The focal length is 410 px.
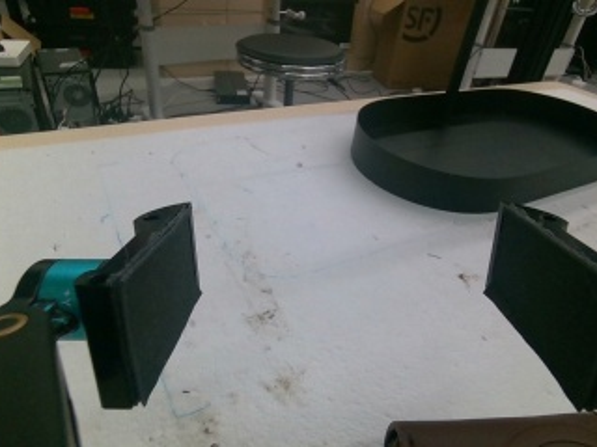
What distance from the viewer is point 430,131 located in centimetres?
41.3

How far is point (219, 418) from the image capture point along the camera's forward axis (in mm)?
159

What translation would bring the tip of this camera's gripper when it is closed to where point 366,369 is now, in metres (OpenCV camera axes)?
(0.018, 0.059, 0.068)

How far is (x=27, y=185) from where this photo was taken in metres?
0.28

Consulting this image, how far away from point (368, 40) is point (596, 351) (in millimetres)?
3005

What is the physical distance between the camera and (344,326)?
7.91 inches

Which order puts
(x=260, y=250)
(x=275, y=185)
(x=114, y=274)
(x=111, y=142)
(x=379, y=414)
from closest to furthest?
(x=114, y=274)
(x=379, y=414)
(x=260, y=250)
(x=275, y=185)
(x=111, y=142)

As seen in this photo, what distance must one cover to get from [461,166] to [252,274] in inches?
8.97

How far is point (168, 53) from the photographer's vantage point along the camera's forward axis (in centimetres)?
176.2

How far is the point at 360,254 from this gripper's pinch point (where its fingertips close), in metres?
0.14

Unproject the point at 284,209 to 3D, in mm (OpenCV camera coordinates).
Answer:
(-9, -10, 278)

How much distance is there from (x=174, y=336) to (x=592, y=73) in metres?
4.36

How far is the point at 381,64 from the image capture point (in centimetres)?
270.3

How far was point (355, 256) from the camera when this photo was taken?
0.806 ft

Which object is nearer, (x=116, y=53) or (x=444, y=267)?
(x=444, y=267)

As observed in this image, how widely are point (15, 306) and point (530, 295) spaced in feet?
0.33

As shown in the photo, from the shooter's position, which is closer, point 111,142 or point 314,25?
point 111,142

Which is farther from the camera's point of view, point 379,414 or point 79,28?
point 79,28

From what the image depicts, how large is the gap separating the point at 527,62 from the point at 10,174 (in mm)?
1501

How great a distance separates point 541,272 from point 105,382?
89 millimetres

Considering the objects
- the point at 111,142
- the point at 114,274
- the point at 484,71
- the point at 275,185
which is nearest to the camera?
the point at 114,274

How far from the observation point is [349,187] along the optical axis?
31.1cm

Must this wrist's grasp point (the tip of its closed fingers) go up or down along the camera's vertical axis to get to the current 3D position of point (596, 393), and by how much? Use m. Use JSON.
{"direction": "down", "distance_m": 0.023}

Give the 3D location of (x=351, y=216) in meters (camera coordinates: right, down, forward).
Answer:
(0.037, -0.005, 0.278)

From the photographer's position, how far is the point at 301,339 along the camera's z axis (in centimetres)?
19.2

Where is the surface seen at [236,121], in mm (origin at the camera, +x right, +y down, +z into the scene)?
(-60, -98, 392)

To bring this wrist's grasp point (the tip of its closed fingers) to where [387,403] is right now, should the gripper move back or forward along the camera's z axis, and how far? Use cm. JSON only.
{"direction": "forward", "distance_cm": 5.6}
